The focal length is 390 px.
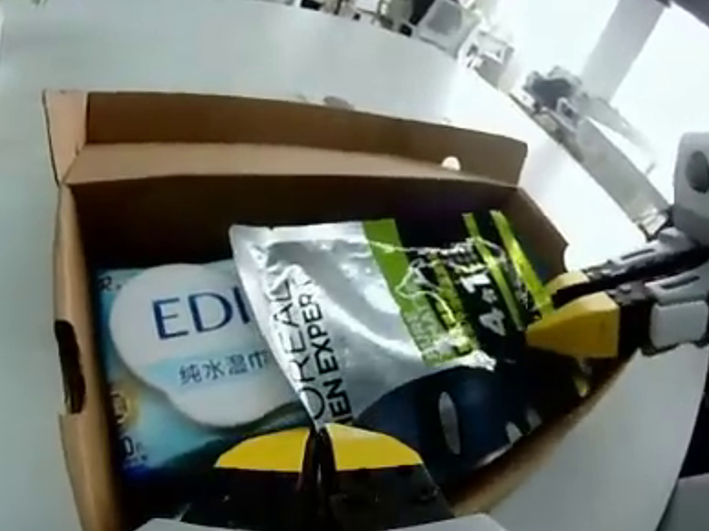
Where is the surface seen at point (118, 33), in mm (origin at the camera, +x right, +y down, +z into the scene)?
(-331, -338, 410)

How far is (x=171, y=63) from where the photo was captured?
0.391 meters

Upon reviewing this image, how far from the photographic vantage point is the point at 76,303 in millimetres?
99

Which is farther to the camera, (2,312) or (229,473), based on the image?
(2,312)

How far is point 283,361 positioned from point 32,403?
0.132 metres

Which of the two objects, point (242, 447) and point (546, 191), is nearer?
point (242, 447)

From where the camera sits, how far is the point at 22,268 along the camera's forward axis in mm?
167

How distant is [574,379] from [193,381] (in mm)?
185

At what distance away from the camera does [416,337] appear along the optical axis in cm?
15.5

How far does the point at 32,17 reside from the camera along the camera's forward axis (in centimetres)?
37.9

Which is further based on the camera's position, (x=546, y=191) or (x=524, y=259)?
(x=546, y=191)

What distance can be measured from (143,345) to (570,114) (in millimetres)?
4560

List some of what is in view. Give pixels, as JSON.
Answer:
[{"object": "brown shoe box", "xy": [257, 165]}]

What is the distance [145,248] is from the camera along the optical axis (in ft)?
0.501

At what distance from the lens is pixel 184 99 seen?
0.254m

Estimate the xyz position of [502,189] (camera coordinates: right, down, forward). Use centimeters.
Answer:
(10.9, -5.5, 26.6)

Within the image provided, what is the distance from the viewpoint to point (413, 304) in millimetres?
164

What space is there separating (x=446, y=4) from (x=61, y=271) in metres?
3.180
